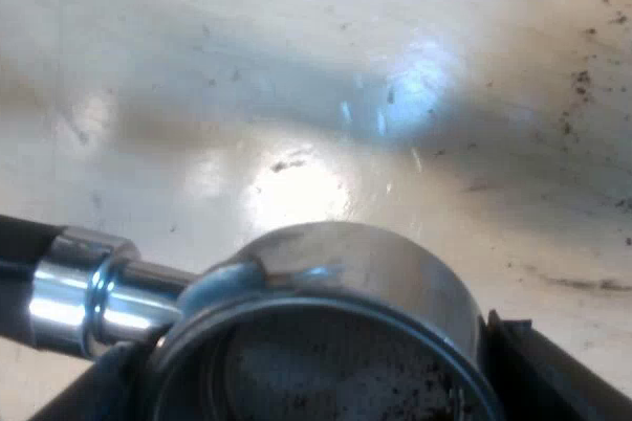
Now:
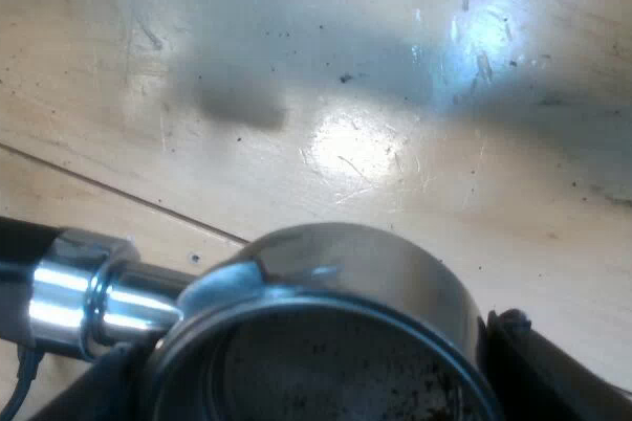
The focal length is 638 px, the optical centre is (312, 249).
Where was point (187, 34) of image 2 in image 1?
[113, 128]
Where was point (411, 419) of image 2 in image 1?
moved
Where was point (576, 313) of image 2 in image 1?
hidden
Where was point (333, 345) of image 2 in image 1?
moved
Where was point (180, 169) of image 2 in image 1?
hidden
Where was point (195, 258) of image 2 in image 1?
hidden
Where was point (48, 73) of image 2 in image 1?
out of view
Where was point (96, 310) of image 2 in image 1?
moved
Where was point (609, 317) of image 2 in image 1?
hidden
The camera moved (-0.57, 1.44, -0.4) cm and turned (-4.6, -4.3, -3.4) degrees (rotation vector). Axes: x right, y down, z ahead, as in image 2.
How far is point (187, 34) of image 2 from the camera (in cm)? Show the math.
Match in image 1: (113, 128)
Lens distortion: small
Corrected for the turn = (113, 128) rotated by (4.6, 4.3, 3.4) degrees = (170, 67)
Disparity in y = 67 - 34 = 33 px
Pixels from centre = 67 - 249 = -182 px
Depth = (focal length · move down - pixels from centre · move ahead) / disparity = (638 · 1.44 - (-182) · (-0.4)) / 33 = (918.72 - 72.8) / 33 = 845.92 / 33 = 25.6 cm
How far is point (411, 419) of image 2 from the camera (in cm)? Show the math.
Match in image 1: it moved, so can't triangulate
Estimated depth ≈ 12.1 cm
